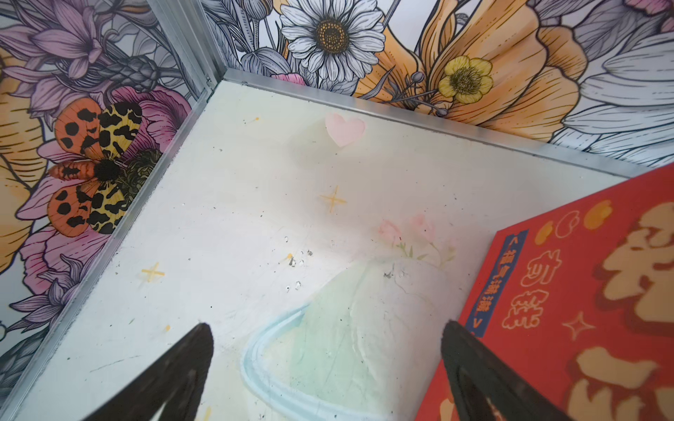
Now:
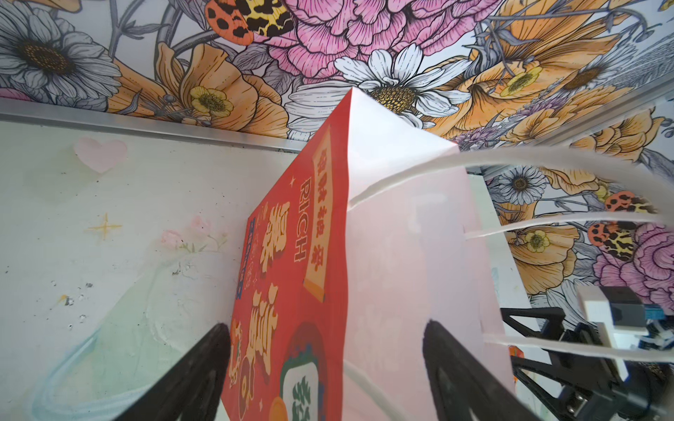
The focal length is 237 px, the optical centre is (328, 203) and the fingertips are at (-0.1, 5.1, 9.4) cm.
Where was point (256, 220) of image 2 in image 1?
[531, 236]
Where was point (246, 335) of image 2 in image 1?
out of view
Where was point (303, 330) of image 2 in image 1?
out of view
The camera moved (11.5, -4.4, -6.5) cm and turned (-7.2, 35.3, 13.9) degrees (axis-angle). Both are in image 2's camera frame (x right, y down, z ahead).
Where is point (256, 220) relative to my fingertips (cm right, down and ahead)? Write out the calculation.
Same point in image 1: (531, 236)
Lens distortion: small
Corrected for the turn = (531, 236) rotated by (7.2, -35.3, -13.9) degrees = (349, 179)
Shift in x = 349 - 256 = 93 px
Pixels from centre = 349 - 328 = 21 px
Depth = (focal length · move right - pixels from centre · move ahead) / shift = (237 · 11.5 - 21 · (-6.5)) / 93 = (2725.5 - (-136.5)) / 93 = 2862 / 93 = 30.8 cm
Right of the camera = (x - centre x) · depth / focal length = (256 - 328) · 30.8 / 237 = -9.4 cm
Down from the camera = (y - centre y) · depth / focal length = (220 - 203) · 30.8 / 237 = 2.2 cm
From the fingertips = (right, down, depth) - fingertips = (-9.4, 2.2, 30.8) - (-0.1, 5.1, 9.4) = (-9.3, -2.9, 21.4) cm
Would the fingertips close on that exact spot? no
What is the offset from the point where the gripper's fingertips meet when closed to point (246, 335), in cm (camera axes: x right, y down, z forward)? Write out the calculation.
Same point in image 1: out of view, so can't triangulate
Depth by eye ≈ 22.3 cm
Right of the camera ≈ -7.7 cm
Down from the camera ≈ 11.6 cm
From the fingertips = (right, down, depth) - fingertips = (-7.7, 11.6, 22.3) - (-0.1, 5.1, 9.4) = (-7.6, 6.5, 12.9) cm
Would the fingertips close on that exact spot? no
